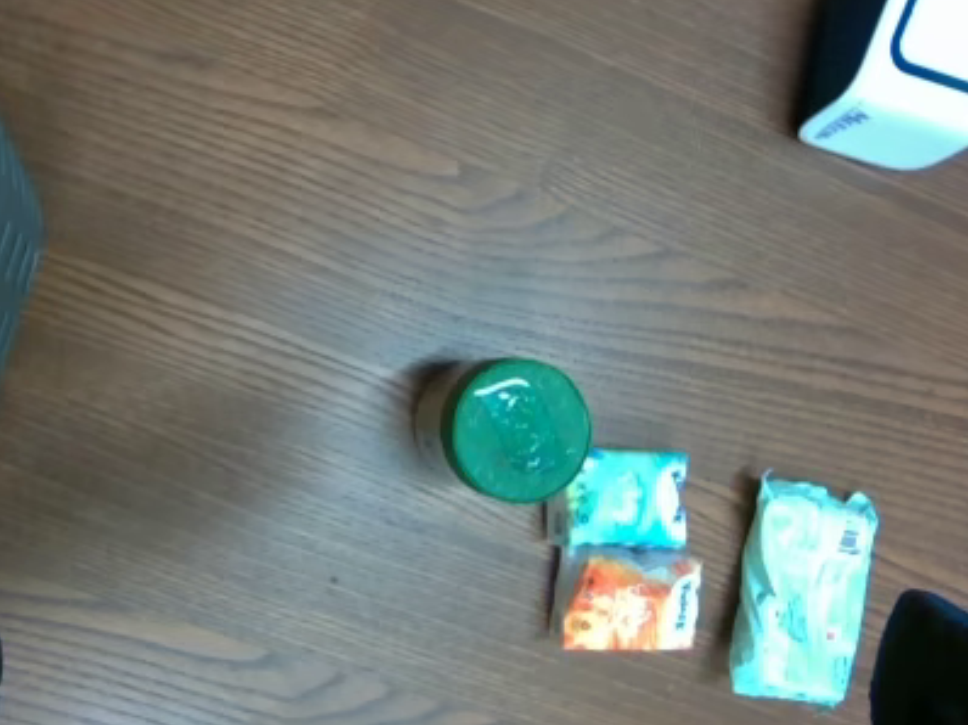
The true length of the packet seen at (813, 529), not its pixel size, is 12 centimetres.
